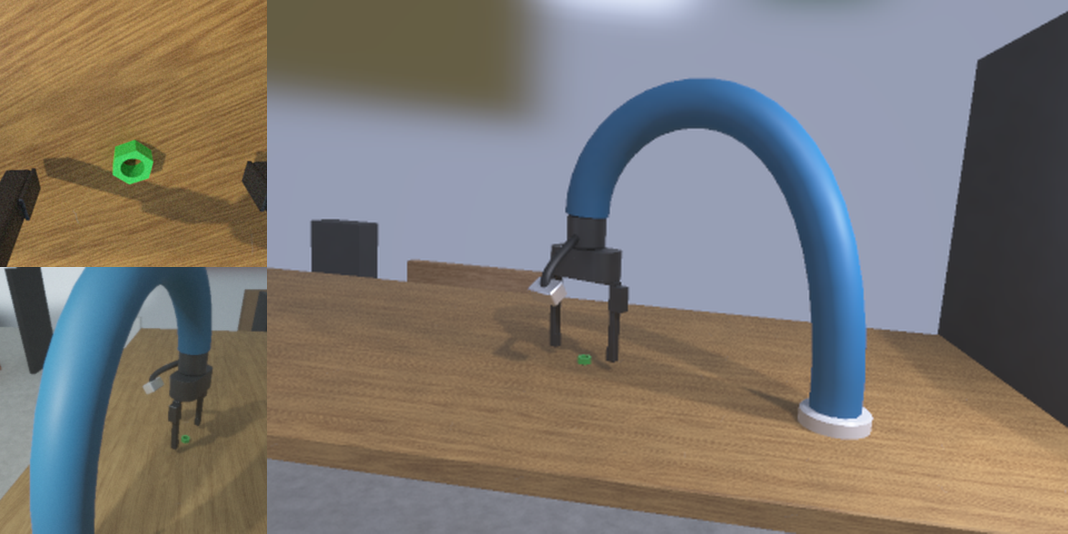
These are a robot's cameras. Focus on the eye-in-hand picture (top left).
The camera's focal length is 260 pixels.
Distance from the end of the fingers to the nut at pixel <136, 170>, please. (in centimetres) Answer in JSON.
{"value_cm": 1.2}
